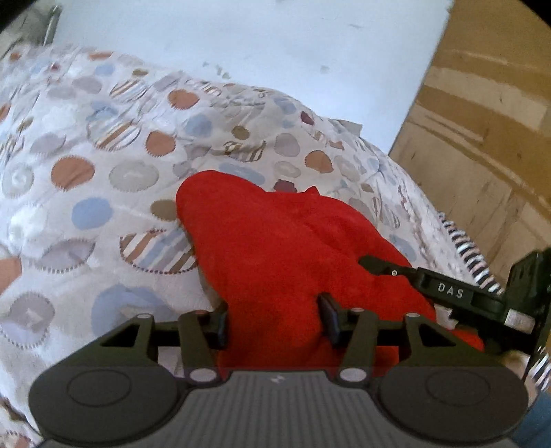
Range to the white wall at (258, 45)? Somewhere near 40.4 in.
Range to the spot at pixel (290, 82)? Somewhere near 46.1 in.
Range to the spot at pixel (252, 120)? Somewhere near 18.7 in.
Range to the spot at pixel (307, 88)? Somewhere near 47.2 in.
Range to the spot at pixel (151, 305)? Somewhere near 6.9 in.
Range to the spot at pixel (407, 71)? Somewhere near 45.3 in.
